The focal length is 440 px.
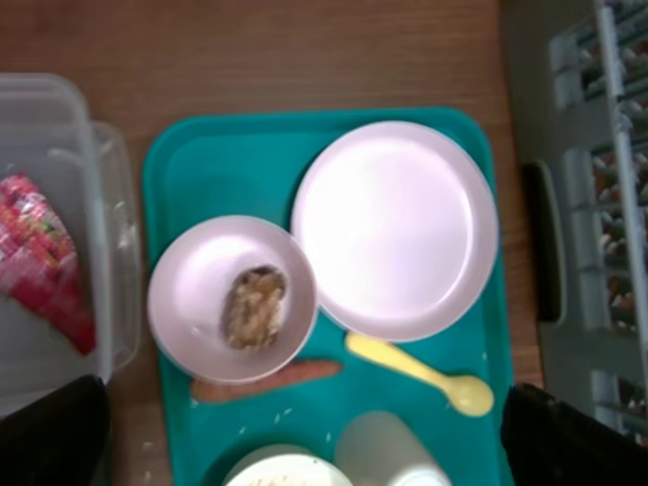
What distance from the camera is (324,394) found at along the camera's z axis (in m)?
0.38

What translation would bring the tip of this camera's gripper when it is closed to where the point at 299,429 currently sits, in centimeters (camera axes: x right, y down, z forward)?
(-1.7, 12.4, 27.4)

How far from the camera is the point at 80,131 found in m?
0.24

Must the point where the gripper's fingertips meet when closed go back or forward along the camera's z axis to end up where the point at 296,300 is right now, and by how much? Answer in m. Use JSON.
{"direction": "forward", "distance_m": 0.247}

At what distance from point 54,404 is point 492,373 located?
0.41m

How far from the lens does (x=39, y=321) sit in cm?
31.6

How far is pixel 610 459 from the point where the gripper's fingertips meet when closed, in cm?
5.5

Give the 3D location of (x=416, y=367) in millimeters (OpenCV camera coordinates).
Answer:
(82, 111, 392)

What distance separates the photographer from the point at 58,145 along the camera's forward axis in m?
0.32

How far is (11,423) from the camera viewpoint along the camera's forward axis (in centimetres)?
6.8

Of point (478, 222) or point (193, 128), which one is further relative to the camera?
point (478, 222)

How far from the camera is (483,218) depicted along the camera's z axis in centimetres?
40.3

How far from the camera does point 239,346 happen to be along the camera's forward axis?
33.5 cm

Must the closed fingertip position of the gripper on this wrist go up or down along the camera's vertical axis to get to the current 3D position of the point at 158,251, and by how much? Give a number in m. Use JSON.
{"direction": "up", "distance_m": 0.027}

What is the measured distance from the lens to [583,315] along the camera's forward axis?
0.38m

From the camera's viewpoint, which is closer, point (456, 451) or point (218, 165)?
point (218, 165)

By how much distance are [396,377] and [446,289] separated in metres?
0.09

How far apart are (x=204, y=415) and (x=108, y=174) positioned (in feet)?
0.67

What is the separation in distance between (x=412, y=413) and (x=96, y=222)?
0.31 m

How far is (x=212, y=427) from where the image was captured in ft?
1.15

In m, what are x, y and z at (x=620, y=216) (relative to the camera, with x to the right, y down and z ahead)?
(0.231, -0.021, 0.348)

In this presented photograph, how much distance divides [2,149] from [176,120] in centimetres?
12.7

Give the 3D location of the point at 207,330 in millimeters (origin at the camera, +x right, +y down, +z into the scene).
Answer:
(-91, 68, 337)

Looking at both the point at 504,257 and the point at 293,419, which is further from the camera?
the point at 504,257
